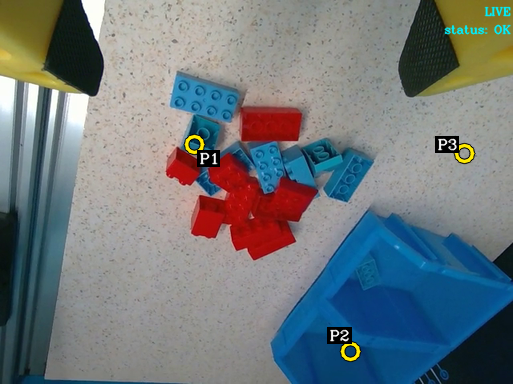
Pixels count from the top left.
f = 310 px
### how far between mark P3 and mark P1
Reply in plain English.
Best guess: 36.7 centimeters.

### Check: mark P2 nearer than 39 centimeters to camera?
no

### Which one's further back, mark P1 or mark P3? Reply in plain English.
Mark P3.

